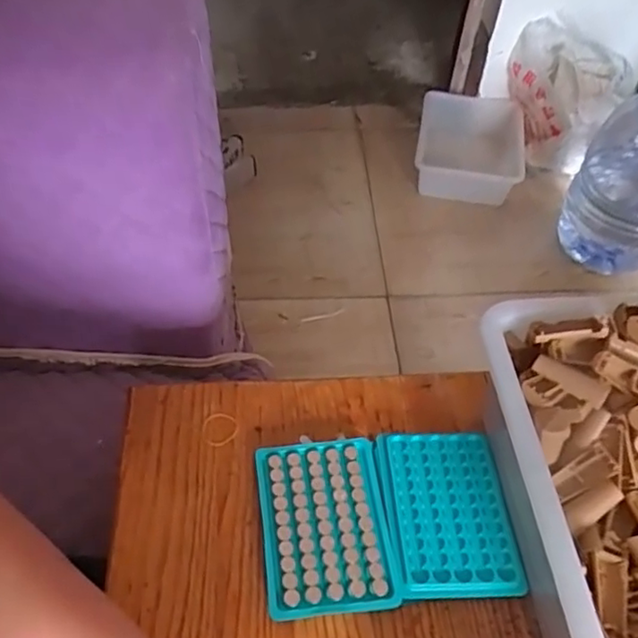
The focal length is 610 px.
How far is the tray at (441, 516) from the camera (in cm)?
47.9
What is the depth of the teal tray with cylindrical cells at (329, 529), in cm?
47.1
